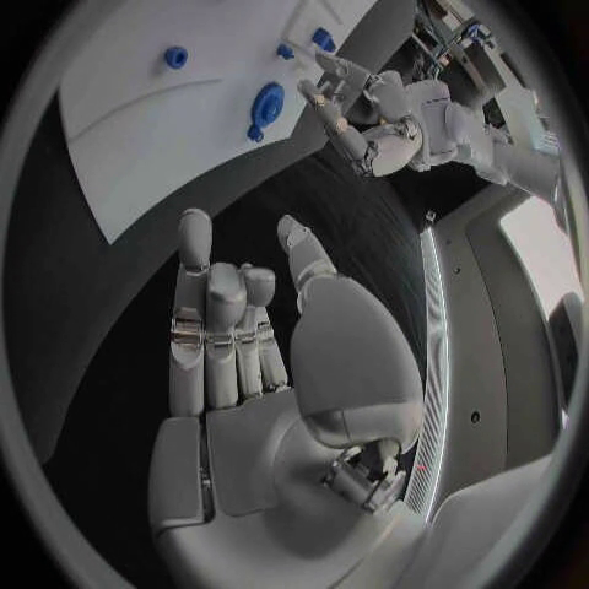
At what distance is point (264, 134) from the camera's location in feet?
0.827

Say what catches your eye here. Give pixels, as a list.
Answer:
- gear (265, 104)

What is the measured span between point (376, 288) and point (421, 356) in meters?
0.856

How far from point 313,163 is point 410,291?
1.390 m

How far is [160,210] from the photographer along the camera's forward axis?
17.6cm

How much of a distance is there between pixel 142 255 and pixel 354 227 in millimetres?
1314

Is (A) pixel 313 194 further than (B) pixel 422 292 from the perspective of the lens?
No

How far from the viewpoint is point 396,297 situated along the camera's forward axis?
1275mm

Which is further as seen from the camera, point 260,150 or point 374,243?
point 374,243

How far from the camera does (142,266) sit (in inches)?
8.01

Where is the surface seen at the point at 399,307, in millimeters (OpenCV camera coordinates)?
(937, 93, 1253)

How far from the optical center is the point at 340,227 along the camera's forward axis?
1.125m

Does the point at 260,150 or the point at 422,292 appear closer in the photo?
the point at 260,150

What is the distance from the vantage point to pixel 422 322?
1.485m

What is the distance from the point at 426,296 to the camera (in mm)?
1764

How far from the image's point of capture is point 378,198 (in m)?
1.727

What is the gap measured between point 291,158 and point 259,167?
7.44 inches

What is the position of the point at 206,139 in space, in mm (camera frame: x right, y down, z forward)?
(-103, -152, 154)
